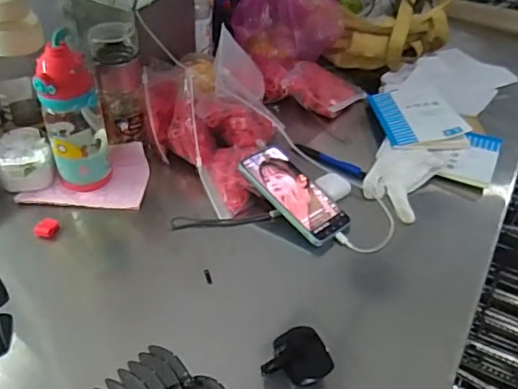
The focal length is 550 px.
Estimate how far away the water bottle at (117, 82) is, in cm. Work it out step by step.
Opposite edges: (108, 22), (132, 141)
Actual size across the line of sight ≈ 17.4 cm
Size in the image = sqrt((132 - 108)^2 + (141 - 22)^2) = 121 px
Distance from the camera = focal length * actual size / size in the image = 550 * 17.4 / 121 = 79.1 cm
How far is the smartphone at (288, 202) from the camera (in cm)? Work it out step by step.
Opposite edges: (251, 154), (334, 237)
Actual size across the line of sight ≈ 15.8 cm
Size in the image = sqrt((334 - 251)^2 + (237 - 154)^2) = 117 px
Distance from the camera = focal length * actual size / size in the image = 550 * 15.8 / 117 = 74.3 cm
